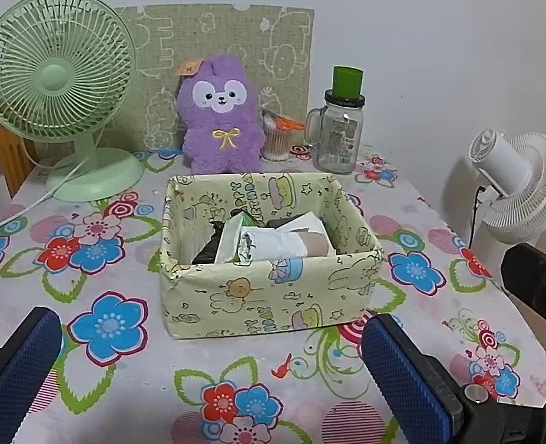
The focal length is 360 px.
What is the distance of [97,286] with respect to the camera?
0.371 meters

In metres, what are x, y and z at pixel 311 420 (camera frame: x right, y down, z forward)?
(0.039, 0.168, 0.276)

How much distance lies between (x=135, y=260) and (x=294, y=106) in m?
0.455

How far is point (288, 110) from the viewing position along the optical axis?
27.83 inches

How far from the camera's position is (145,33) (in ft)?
1.818

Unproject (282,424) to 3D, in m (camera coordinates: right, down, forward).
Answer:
(0.014, 0.168, 0.270)

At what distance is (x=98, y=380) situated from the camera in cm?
27.7

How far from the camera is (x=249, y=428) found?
264mm

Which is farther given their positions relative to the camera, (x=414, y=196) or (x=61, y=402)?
(x=414, y=196)

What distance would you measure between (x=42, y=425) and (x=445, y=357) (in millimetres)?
390

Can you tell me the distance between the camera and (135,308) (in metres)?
0.355

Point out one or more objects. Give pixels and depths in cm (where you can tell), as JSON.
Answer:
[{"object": "purple plush rabbit", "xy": [219, 116], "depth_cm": 56.4}, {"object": "pale green cartoon-print box", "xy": [267, 298], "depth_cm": 30.8}, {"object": "green desk fan", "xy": [61, 92], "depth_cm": 37.4}, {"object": "white floor fan", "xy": [520, 183]}, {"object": "green lid", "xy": [347, 82], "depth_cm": 56.7}]

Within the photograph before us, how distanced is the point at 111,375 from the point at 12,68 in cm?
38.3

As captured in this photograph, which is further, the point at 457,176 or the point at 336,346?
the point at 457,176

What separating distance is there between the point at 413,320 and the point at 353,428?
0.496ft

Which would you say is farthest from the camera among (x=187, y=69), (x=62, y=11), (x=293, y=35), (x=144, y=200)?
(x=293, y=35)

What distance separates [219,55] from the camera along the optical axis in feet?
1.978

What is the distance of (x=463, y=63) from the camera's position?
734mm
